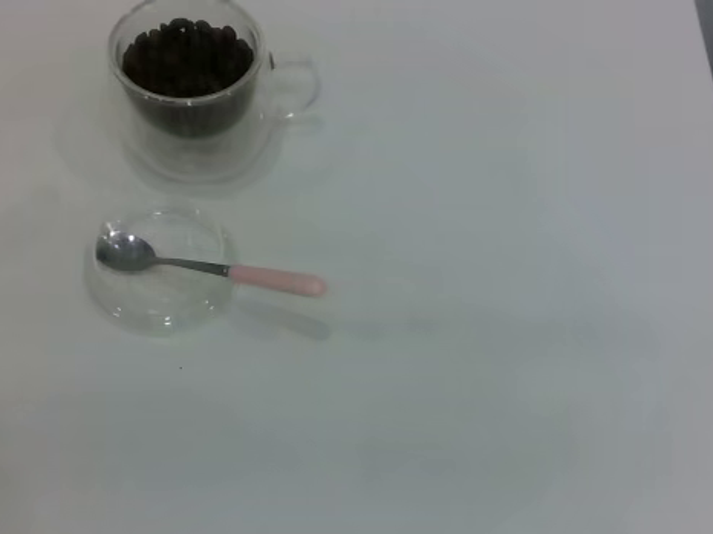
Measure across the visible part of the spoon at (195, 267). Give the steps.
Actual size ≈ 13.5 cm
Edge pixels: (96, 245), (317, 296)
Size in the image = √((317 − 96)² + (296 − 245)²) = 227 px
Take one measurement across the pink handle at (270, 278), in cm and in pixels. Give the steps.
Actual size ≈ 5.8 cm
Edge pixels: (229, 272), (326, 288)
Size in the image = √((326 − 229)² + (288 − 272)²) = 98 px
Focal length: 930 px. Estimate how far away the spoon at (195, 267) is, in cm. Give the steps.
Depth = focal length × actual size / size in the image = 930 × 13.5 / 227 = 55.3 cm
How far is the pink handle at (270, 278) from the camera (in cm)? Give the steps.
Depth = focal length × actual size / size in the image = 930 × 5.8 / 98 = 55.0 cm
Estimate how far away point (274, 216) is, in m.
0.570
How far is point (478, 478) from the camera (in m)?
0.493
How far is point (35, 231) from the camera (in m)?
0.558
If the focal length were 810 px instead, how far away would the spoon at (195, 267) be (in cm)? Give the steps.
Depth = focal length × actual size / size in the image = 810 × 13.5 / 227 = 48.2 cm
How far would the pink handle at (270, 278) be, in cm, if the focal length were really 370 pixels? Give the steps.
Depth = focal length × actual size / size in the image = 370 × 5.8 / 98 = 21.9 cm
